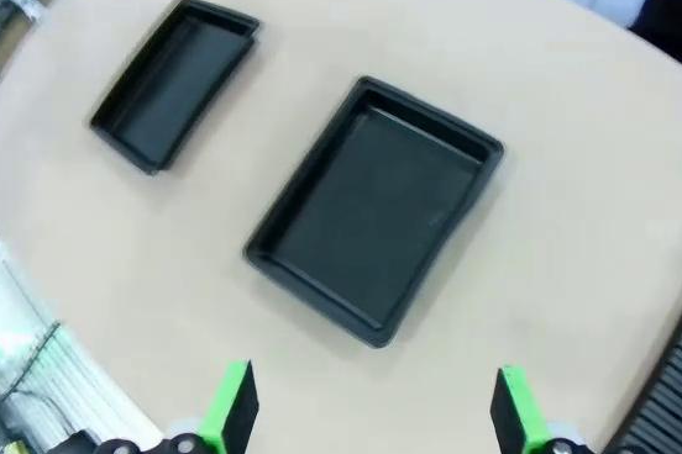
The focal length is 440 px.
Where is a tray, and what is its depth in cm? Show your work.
Pixel: (352, 236)
Edge pixels: (311, 304), (432, 108)
Size in the image = sqrt((432 - 311)^2 + (304 - 108)^2) = 230 px
Physical size: about 18.8 cm
Depth = focal length * physical size / size in the image = 440 * 18.8 / 230 = 36.0 cm
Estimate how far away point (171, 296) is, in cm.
38.9
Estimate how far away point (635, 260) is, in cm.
32.9
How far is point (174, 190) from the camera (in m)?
0.41
